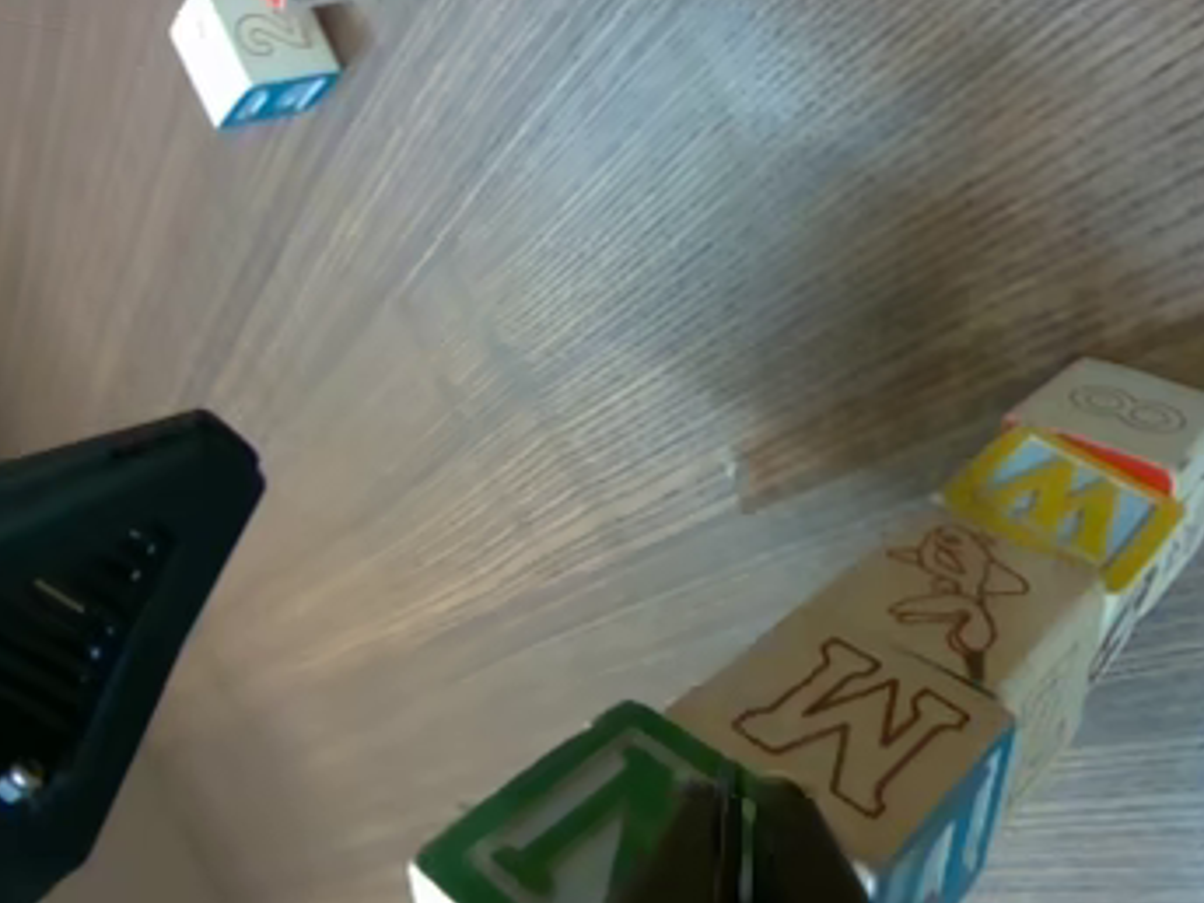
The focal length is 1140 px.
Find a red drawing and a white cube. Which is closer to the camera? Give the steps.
Red drawing: pixel (953, 558), depth: about 15.5 cm
White cube: pixel (253, 47), depth: about 31.1 cm
Depths: 15.5 < 31.1
Closer: red drawing
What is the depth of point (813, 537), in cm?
27.4
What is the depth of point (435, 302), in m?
0.342
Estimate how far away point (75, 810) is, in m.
0.190
